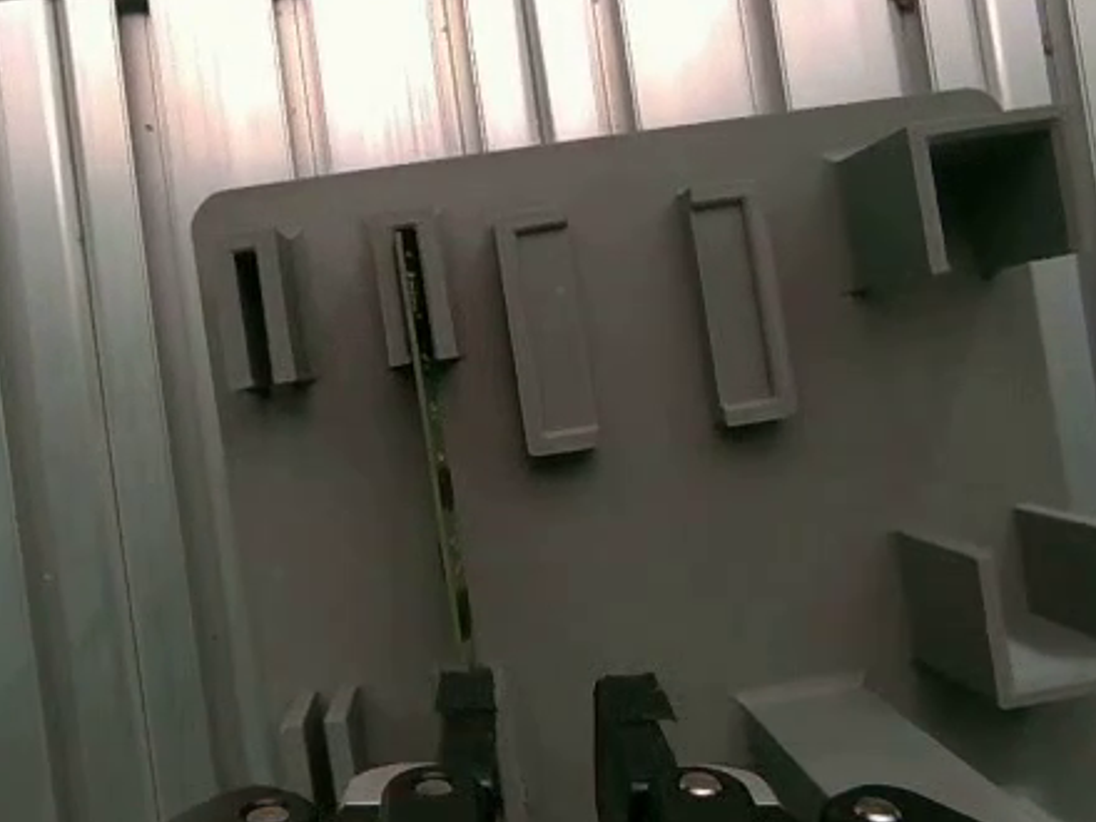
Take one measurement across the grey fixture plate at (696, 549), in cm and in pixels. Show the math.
Actual size: about 20.4 cm
Edges: (248, 578), (1056, 457)
Apparent size = sqrt((1056 - 248)^2 + (578 - 457)^2) = 817 px
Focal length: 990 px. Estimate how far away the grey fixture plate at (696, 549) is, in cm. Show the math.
Depth = focal length * actual size / apparent size = 990 * 20.4 / 817 = 24.7 cm
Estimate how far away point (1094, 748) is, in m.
0.247
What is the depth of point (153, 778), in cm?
24.3
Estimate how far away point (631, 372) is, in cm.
24.3
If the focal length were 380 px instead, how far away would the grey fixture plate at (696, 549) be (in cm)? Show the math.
Depth = focal length * actual size / apparent size = 380 * 20.4 / 817 = 9.5 cm
